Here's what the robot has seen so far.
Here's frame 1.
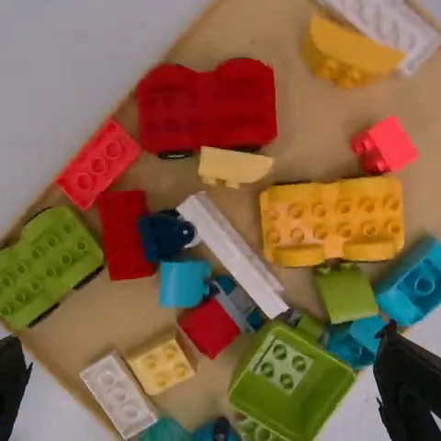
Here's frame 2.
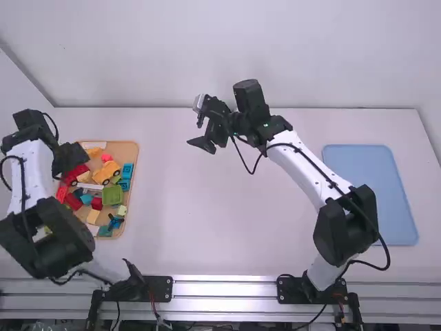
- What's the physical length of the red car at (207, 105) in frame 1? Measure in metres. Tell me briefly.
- Maybe 0.094 meters.
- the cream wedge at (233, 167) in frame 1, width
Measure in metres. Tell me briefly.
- 0.025 meters or so.
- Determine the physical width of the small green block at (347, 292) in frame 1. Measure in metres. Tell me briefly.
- About 0.033 meters across.
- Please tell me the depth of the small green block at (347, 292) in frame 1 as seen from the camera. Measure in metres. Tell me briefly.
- Around 0.248 meters.
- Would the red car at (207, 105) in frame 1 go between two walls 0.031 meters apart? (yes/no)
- no
